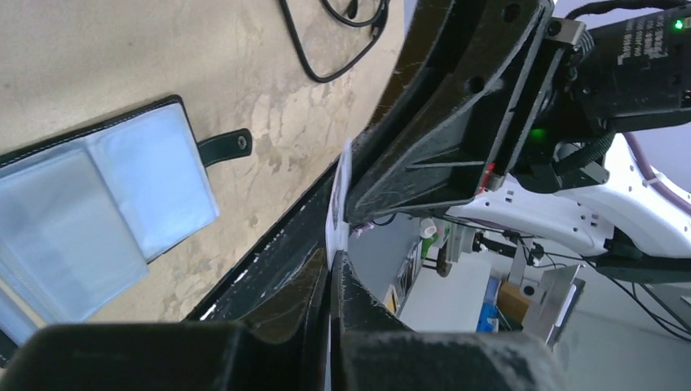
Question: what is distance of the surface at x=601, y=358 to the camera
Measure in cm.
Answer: 169.2 cm.

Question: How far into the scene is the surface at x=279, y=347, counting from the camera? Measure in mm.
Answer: Somewhere near 41 mm.

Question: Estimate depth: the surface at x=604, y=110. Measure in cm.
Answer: The depth is 20.8 cm.

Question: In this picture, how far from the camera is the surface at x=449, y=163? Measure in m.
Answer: The camera is 0.168 m from the surface at x=449, y=163.

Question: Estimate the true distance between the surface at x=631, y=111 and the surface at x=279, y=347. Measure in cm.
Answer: roughly 24.2 cm

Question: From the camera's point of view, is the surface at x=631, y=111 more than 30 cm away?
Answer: No.

